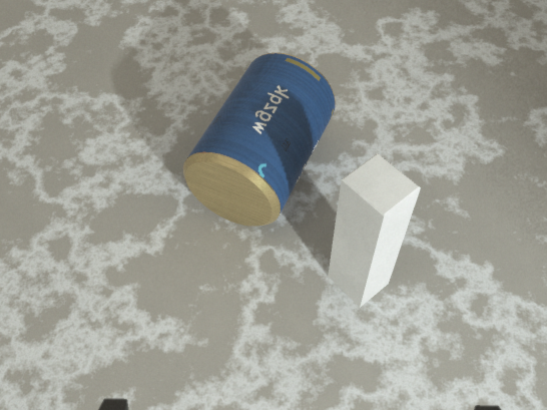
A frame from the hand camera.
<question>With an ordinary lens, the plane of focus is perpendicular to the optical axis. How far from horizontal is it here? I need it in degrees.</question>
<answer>34</answer>
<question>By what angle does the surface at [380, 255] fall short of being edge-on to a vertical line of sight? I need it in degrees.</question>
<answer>0</answer>
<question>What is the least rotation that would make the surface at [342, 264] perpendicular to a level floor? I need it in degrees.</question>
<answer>0</answer>
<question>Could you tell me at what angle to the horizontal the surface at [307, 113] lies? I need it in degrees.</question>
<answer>50</answer>
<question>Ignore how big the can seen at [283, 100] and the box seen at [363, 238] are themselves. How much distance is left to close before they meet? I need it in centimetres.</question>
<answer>4.5</answer>
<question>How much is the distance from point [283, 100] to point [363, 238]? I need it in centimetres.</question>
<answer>12.1</answer>
